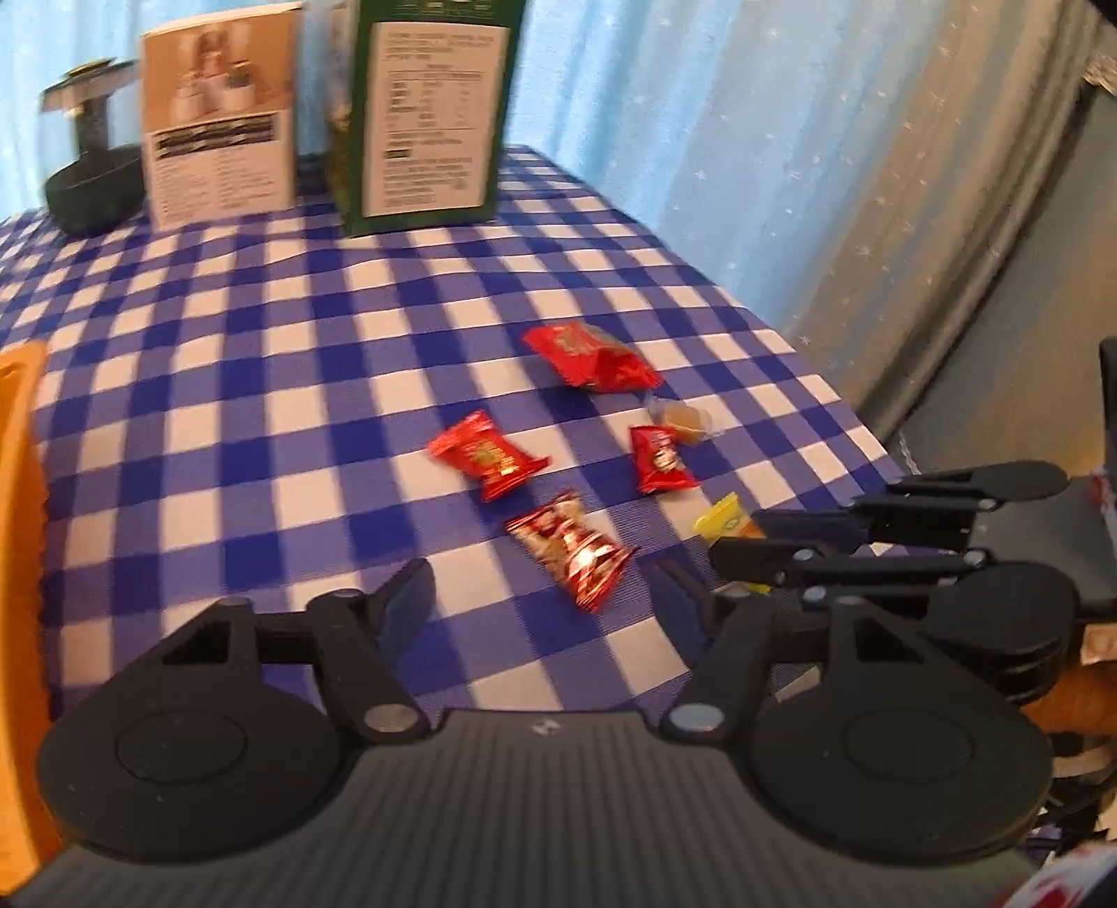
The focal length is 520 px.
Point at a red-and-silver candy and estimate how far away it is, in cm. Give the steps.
Position in the image: (570, 549)
Endpoints: (542, 507), (614, 585)
Size in the image = √((614 − 542)² + (585 − 507)²) = 106 px
Actual size ≈ 4.5 cm
Distance = focal length × actual size / size in the image = 520 × 4.5 / 106 = 22.1 cm
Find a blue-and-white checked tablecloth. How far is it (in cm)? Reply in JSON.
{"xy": [278, 390], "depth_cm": 24.3}
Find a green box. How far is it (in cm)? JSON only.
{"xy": [426, 112], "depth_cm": 31.1}
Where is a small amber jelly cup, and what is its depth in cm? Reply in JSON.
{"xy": [685, 418], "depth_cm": 27.3}
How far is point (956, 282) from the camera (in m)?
0.81
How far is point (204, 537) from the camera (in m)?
0.18
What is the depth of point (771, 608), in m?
0.09
